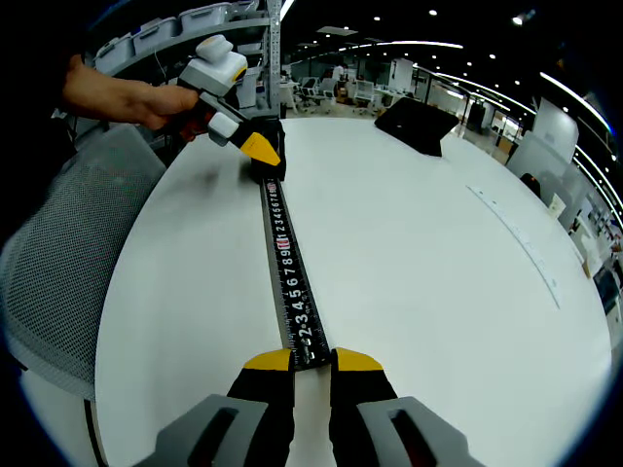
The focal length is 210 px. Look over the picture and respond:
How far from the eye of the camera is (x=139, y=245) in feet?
0.59

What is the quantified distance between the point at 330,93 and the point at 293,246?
4.62 m

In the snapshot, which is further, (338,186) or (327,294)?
(338,186)

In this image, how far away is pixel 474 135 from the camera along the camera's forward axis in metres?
3.15

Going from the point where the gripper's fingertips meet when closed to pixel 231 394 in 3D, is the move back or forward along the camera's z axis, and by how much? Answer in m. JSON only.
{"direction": "back", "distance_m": 0.066}

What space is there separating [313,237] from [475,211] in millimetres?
276

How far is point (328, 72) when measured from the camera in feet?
12.45

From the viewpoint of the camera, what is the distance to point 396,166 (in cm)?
32.6

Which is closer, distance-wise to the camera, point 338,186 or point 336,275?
point 336,275

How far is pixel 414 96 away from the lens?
12.208 ft

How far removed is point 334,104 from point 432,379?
4.83 m

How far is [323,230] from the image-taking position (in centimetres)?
20.6

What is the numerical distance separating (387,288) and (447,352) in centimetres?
7.7

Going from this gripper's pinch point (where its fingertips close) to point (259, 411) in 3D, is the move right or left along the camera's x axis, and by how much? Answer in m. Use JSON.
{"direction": "left", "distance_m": 0.022}

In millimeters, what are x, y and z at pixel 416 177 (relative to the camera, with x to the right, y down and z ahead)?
(173, -119, 306)

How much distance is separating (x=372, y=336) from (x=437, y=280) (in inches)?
3.50

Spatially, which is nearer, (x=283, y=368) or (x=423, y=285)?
(x=283, y=368)

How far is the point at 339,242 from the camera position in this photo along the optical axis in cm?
19.6

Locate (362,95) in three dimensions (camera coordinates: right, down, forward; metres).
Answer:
(1.025, -3.224, 3.422)

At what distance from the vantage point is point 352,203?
239mm

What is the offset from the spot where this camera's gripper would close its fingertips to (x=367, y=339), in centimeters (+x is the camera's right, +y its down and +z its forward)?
(3.4, 0.4, 1.0)

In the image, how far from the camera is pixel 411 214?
0.768 ft

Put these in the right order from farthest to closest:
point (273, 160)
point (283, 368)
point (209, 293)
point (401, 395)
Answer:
point (273, 160) > point (209, 293) > point (401, 395) > point (283, 368)

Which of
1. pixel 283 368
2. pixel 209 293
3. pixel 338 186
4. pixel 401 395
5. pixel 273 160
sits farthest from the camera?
pixel 338 186

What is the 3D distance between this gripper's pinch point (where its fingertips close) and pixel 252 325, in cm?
5.1

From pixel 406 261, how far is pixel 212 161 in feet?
1.17

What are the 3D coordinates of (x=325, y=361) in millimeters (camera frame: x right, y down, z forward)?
(7, 67, 108)
